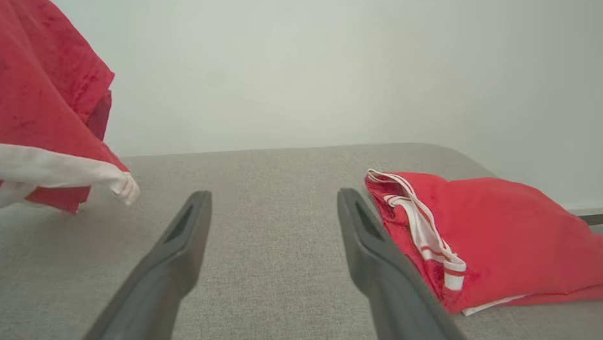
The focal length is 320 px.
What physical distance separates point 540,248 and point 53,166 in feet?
1.199

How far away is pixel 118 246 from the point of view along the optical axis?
0.898ft

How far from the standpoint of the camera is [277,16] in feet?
1.913

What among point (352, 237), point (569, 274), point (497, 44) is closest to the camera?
point (352, 237)

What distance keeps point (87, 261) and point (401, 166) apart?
1.270ft

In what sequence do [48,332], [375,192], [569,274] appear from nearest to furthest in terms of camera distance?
1. [48,332]
2. [569,274]
3. [375,192]

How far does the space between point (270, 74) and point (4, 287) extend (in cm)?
51.0

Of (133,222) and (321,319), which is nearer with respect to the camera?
(321,319)

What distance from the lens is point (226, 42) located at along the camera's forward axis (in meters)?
0.589

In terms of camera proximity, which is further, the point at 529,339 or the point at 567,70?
the point at 567,70

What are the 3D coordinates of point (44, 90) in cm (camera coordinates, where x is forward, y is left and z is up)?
(19.9, 16.6, 5.2)

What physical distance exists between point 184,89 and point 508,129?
69.3 cm

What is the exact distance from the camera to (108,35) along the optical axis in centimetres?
55.8

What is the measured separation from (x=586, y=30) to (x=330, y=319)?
79.4 cm

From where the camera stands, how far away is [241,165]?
0.438 metres

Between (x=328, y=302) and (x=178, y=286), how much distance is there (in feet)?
0.579

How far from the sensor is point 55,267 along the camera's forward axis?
9.83 inches

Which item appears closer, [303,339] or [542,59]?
[303,339]

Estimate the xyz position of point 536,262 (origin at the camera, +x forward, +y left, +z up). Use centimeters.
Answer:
(24.3, -17.9, -7.1)

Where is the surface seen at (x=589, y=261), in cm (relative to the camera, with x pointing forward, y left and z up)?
(25.3, -23.1, -7.3)

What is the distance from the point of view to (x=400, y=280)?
7.5cm

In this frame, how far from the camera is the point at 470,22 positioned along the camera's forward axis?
62.4cm

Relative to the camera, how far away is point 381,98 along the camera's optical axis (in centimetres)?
66.4
